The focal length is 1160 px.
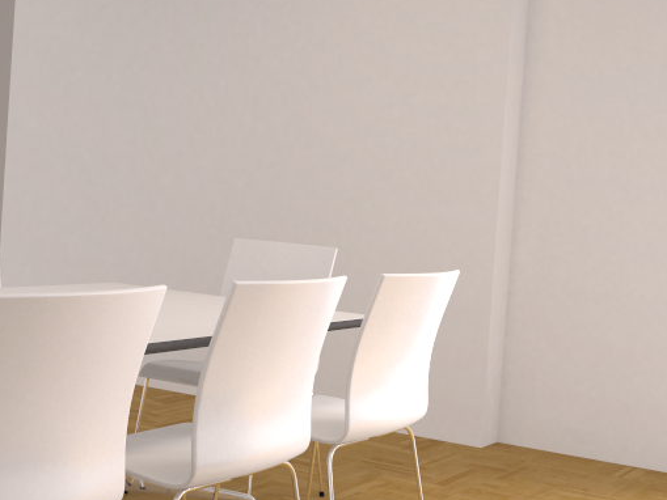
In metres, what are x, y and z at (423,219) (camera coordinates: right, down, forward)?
(0.43, -0.15, 5.53)

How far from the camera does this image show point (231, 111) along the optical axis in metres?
6.13

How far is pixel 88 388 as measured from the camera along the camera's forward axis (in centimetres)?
224

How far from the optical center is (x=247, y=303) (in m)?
2.60

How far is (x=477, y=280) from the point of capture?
5.39 m

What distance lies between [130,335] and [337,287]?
73 cm

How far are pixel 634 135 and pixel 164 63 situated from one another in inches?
103

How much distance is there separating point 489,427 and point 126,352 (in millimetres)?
3397

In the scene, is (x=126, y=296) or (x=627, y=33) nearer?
(x=126, y=296)

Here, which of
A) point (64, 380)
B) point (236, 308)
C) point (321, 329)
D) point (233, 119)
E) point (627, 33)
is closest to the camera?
point (64, 380)

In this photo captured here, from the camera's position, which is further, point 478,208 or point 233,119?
point 233,119

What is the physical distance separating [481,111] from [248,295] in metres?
3.01

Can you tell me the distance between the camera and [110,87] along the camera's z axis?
657cm

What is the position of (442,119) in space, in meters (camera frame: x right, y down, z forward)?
(0.52, -0.62, 5.48)

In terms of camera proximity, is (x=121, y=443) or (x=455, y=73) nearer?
(x=121, y=443)

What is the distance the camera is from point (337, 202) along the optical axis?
19.0 feet

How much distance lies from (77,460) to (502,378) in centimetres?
351

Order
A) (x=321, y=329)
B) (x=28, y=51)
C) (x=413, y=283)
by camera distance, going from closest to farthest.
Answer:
(x=321, y=329), (x=413, y=283), (x=28, y=51)

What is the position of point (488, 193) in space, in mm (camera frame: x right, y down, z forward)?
(717, -265, 5356)

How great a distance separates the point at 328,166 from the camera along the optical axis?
5.81 meters

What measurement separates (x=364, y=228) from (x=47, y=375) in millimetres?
3654

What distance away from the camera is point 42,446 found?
218 centimetres

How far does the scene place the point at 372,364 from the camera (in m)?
3.22
